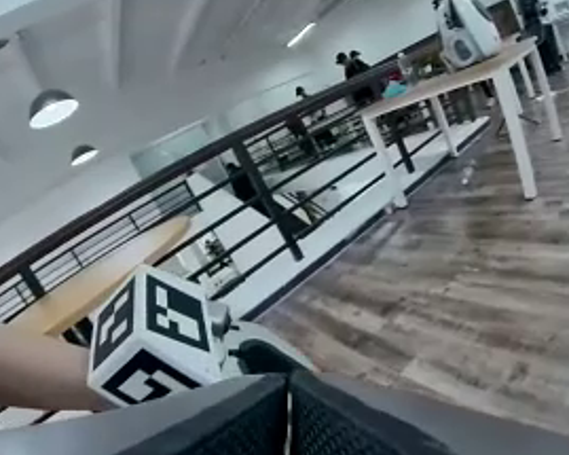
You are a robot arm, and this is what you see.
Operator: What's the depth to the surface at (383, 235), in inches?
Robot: 78.0
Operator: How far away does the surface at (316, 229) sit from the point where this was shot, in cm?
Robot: 221.3
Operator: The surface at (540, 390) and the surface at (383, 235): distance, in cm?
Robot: 137.2
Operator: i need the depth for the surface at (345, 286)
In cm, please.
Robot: 166.4
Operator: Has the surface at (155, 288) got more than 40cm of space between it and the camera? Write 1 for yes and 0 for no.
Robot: 0
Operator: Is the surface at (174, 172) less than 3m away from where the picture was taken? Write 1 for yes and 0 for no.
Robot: 1
